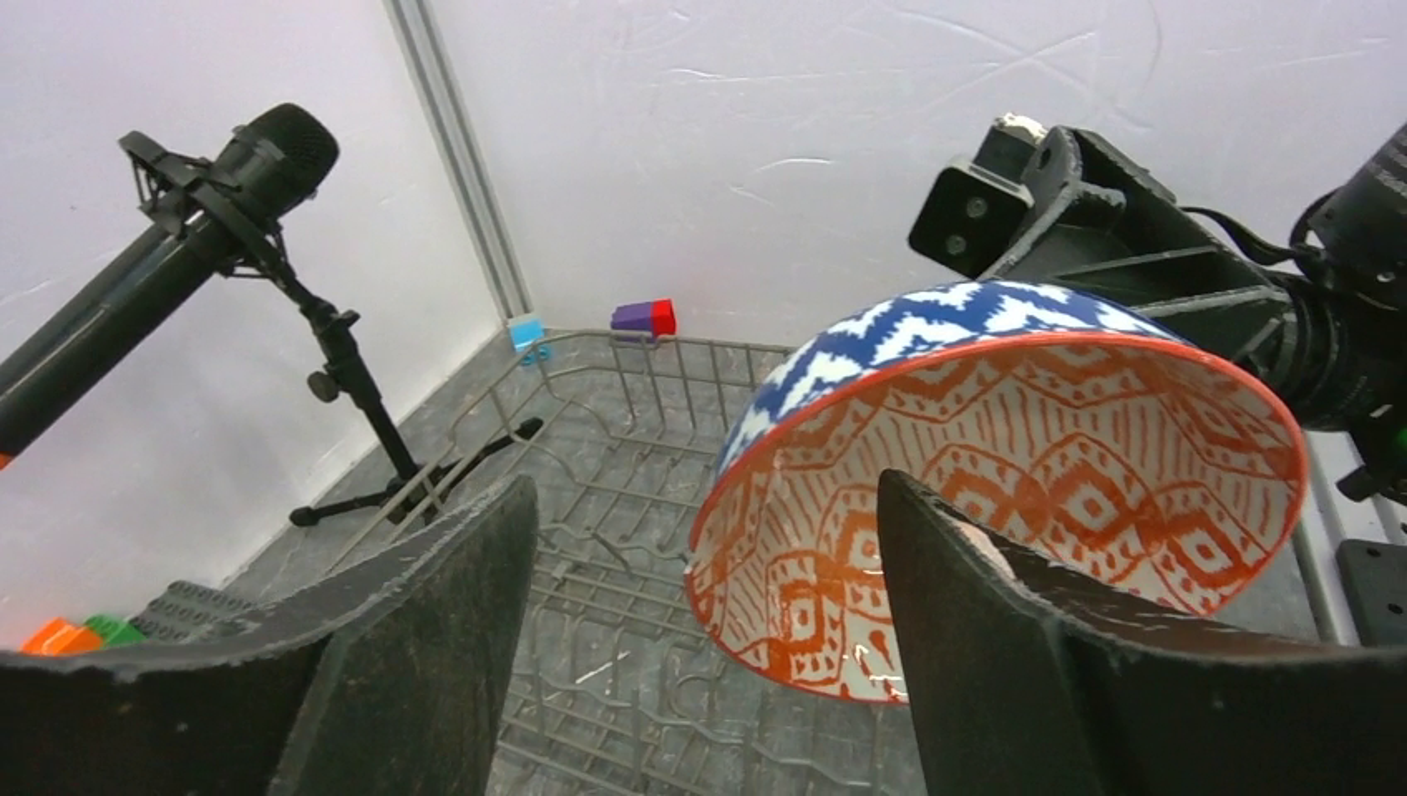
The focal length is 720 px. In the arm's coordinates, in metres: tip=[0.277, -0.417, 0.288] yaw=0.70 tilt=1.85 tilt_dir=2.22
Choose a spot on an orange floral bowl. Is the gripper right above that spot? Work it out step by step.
Orange floral bowl: at (1105, 443)
Where the gripper would land: (718, 542)
Gap right in the image ≈ 0.089 m
Gap up in the image ≈ 0.015 m
Image right, in the arm's axes = (cos(yaw), sin(yaw)) = (cos(0.70), sin(0.70)) = (0.765, 0.644)
Image up, in the arm's axes = (-sin(yaw), cos(yaw)) = (-0.644, 0.765)
Move = gap right × image right + gap up × image up = 0.089 × (0.765, 0.644) + 0.015 × (-0.644, 0.765) = (0.058, 0.069) m
Goal = tip + move = (0.277, -0.417) + (0.058, 0.069) = (0.335, -0.348) m
Length of the move = √(0.058² + 0.069²) = 0.090 m
Lined up (within 0.02 m)? 0.090 ≥ 0.02, so no
